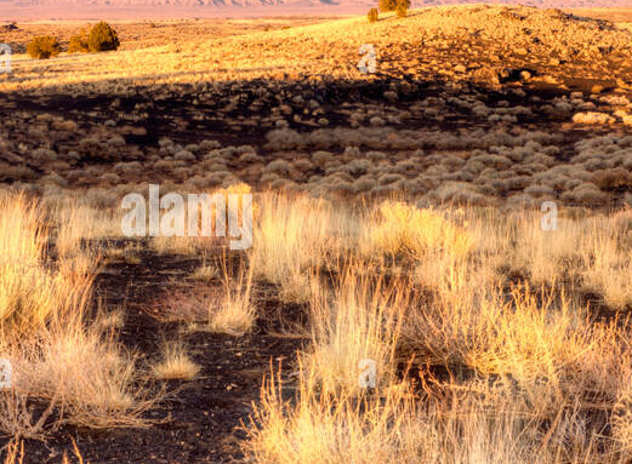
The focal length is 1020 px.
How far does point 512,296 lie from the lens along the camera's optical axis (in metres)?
8.70

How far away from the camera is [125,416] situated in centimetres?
545

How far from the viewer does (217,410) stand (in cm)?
581

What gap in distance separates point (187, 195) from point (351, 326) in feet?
42.7

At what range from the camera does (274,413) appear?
4780 millimetres

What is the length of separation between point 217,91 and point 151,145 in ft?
33.6

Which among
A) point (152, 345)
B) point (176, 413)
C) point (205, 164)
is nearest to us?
point (176, 413)

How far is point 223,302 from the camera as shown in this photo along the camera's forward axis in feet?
27.0

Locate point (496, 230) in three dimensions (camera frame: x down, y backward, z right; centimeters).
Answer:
(0, -1290, 218)

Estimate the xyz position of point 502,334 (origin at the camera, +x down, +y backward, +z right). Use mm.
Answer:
(671, -6793, 1190)

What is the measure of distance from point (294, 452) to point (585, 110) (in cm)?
4042

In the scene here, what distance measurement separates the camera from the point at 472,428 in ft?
17.2

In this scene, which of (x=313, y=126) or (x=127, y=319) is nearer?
(x=127, y=319)

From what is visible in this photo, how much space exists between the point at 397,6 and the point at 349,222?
214ft

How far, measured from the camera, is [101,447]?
5.09 meters

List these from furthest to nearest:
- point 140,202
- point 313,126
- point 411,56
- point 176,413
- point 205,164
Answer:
point 411,56, point 313,126, point 205,164, point 140,202, point 176,413

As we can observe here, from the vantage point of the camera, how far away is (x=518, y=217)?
604 inches

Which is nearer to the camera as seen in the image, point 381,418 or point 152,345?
point 381,418

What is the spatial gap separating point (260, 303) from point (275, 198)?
766cm

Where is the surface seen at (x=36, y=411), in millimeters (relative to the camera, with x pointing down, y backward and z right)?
(1005, -5553, -1558)

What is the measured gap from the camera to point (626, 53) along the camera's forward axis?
57.8 m

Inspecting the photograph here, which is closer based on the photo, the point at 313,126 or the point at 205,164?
the point at 205,164

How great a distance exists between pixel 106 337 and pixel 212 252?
11.6 ft
